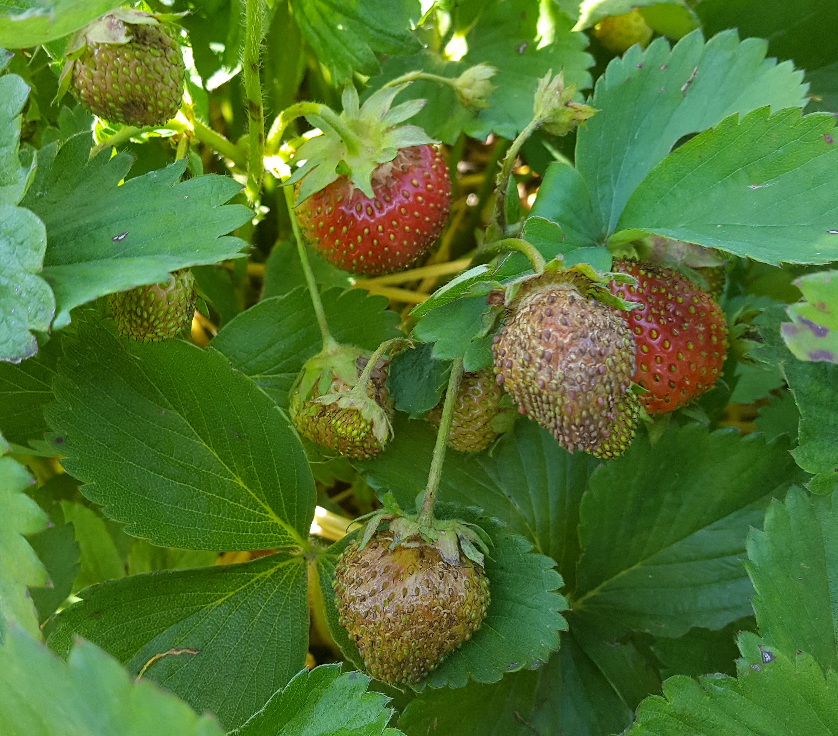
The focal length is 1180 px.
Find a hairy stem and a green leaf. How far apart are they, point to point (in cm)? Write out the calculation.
Hairy stem: at (441, 443), depth ≈ 22.0 cm
Green leaf: at (179, 443), depth ≈ 23.5 cm
Offset in the image plane ≈ 5.2 cm
Depth offset = 23.5 - 22.0 = 1.5 cm
Distance = √(offset in the image plane² + depth offset²) = √(5.2² + 1.5²) = 5.4 cm
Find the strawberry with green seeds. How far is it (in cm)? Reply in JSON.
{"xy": [370, 186], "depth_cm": 23.5}
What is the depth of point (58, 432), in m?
0.229
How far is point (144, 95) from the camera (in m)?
0.214
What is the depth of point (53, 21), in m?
0.185
